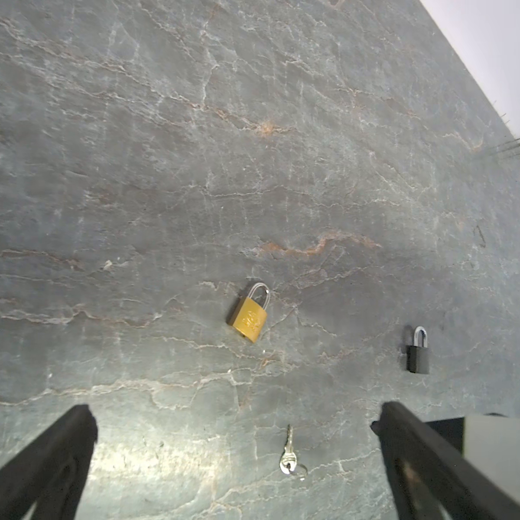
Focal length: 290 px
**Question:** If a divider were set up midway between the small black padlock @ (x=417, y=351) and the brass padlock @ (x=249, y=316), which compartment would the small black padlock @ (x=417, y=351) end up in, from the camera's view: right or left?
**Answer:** right

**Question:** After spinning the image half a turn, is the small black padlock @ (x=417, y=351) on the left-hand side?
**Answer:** yes

